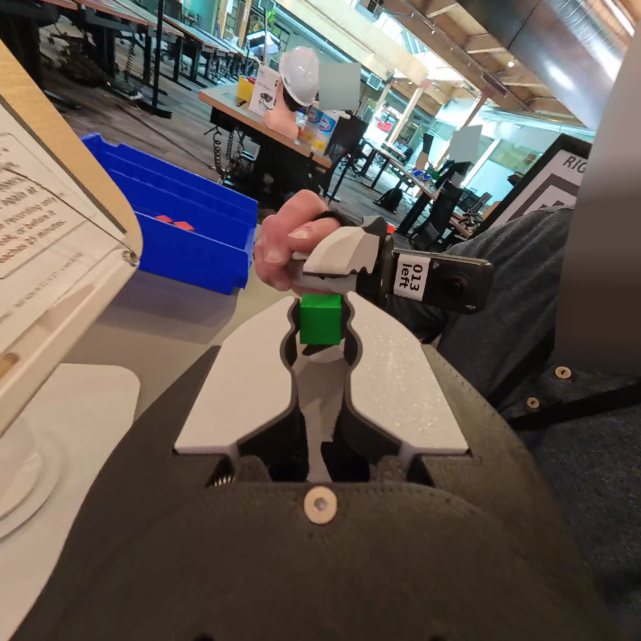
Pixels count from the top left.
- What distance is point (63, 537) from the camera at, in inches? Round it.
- 8 inches
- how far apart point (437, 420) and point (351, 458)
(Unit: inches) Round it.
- 12 inches
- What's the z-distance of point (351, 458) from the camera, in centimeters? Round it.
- 34 centimeters
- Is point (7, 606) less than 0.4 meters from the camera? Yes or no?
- Yes
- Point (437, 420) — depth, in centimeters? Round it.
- 7 centimeters
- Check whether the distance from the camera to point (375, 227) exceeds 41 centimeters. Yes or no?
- No
